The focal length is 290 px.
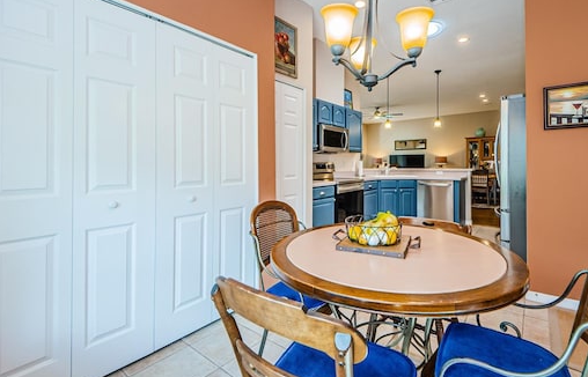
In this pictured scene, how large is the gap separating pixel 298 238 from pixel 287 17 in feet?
8.01

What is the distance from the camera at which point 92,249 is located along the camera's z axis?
1.62 m

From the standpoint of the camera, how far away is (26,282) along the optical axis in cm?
144

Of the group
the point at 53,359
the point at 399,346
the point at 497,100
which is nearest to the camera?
the point at 53,359

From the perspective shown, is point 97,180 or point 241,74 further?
point 241,74

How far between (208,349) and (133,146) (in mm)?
1323

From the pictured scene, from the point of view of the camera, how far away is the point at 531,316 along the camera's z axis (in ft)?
7.07

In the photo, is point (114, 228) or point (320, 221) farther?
point (320, 221)

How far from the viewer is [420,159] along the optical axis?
9769 mm

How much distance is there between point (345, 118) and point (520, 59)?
10.1ft

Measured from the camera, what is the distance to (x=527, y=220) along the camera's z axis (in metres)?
2.34

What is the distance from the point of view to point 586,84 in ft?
6.54

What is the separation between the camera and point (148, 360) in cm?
184

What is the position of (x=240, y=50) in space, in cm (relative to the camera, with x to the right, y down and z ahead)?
(-40, -107, 226)

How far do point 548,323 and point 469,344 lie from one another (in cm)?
163

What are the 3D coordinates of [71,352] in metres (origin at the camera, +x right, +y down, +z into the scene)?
(-1.10, 0.81, 1.58)

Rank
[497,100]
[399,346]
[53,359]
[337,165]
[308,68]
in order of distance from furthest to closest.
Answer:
[497,100], [337,165], [308,68], [399,346], [53,359]

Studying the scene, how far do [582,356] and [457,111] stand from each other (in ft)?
28.6

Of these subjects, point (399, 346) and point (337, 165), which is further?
point (337, 165)

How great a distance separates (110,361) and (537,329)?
2708 mm

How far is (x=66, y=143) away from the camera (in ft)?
4.94

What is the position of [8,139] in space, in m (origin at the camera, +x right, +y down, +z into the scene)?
(-1.23, -0.22, 1.36)

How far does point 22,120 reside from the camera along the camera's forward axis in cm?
138
